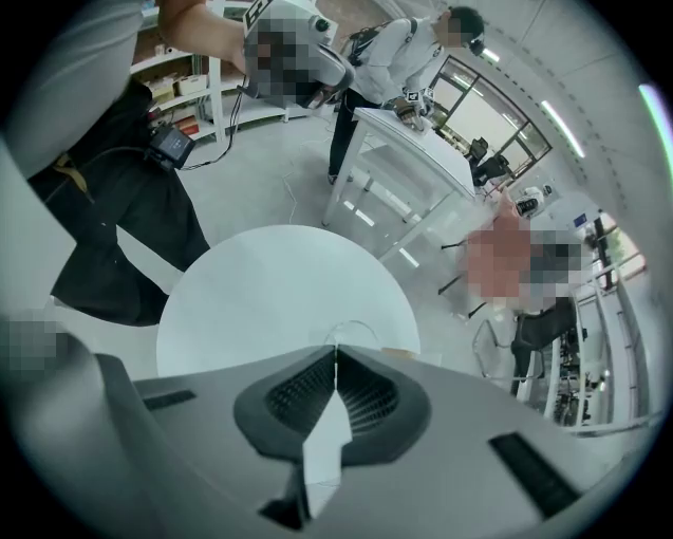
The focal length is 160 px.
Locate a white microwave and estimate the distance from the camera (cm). I'd need a view that shows the white microwave, and this one doesn't.
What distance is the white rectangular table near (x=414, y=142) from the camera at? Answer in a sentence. The estimated depth of the white rectangular table near (x=414, y=142) from the camera is 49.3 cm.
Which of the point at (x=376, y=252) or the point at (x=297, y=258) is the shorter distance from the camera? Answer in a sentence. Checking the point at (x=376, y=252) against the point at (x=297, y=258), the one with less depth is the point at (x=297, y=258).
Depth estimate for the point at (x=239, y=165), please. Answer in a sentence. From the lens, the point at (x=239, y=165) is about 119.3 cm away.
